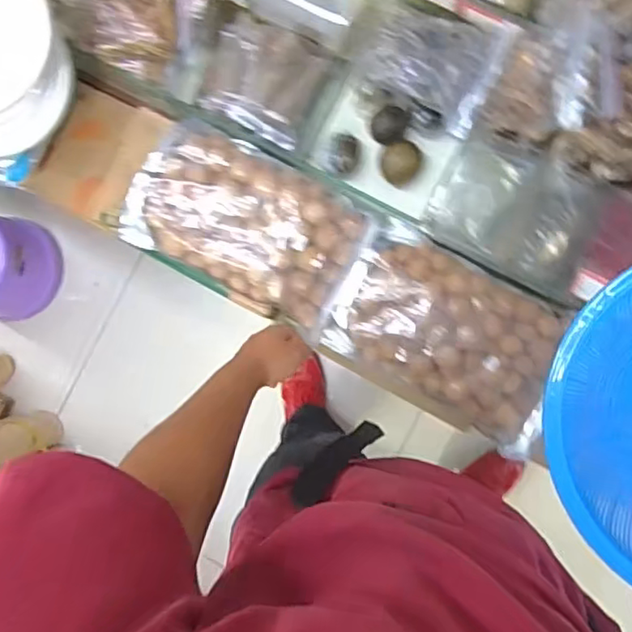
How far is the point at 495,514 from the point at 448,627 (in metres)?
0.216

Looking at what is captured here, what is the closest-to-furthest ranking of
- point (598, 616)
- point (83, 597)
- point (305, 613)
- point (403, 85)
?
point (83, 597)
point (305, 613)
point (598, 616)
point (403, 85)

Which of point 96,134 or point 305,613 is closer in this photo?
point 305,613

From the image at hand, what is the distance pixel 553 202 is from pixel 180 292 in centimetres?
96.8

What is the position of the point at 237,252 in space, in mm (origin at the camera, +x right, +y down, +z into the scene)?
(-105, -84, 824)

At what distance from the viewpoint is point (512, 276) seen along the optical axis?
0.802m

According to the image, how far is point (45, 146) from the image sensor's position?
3.007ft

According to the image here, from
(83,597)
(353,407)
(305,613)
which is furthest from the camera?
(353,407)

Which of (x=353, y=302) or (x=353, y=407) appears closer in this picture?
(x=353, y=302)

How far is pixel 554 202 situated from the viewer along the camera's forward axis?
2.613ft

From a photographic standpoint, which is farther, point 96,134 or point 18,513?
point 96,134

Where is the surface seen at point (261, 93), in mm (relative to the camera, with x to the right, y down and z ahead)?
(-77, -312, 871)

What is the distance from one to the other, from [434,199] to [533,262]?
15.4 cm

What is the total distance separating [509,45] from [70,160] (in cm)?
64.1

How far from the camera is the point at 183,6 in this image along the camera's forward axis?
2.854ft

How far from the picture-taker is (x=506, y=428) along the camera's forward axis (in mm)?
815

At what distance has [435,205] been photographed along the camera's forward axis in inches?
32.75

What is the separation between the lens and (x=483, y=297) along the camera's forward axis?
0.827 metres

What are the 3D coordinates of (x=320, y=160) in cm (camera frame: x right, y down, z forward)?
(0.6, -22.5, 89.6)

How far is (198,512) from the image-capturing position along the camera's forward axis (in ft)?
1.645

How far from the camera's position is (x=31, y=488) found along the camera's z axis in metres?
0.345

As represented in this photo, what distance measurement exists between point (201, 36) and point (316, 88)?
187 mm

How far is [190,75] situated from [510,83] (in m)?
0.455
